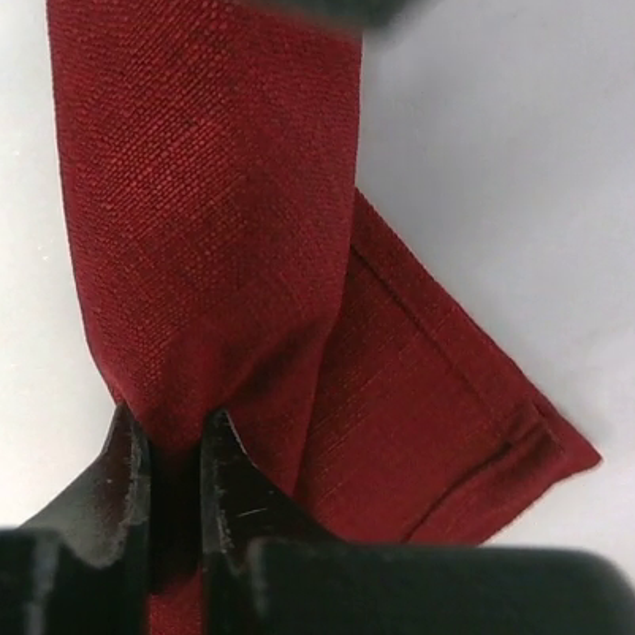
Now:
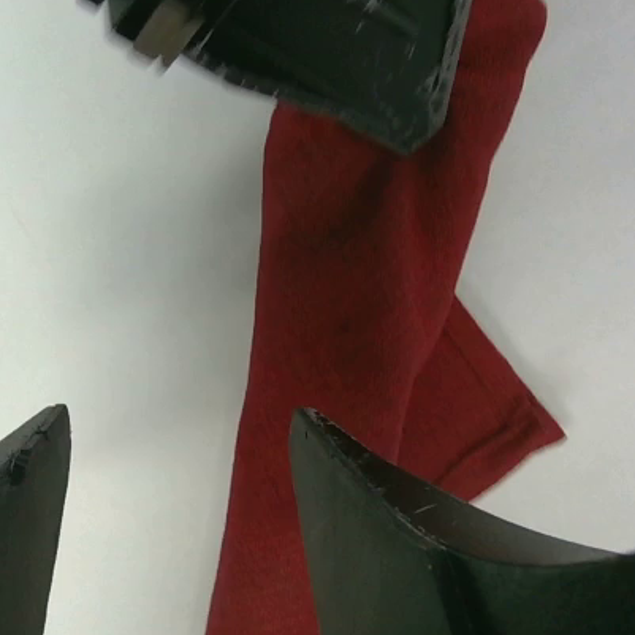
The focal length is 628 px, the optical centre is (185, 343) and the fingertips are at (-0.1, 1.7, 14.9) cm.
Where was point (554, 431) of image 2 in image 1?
[583, 452]
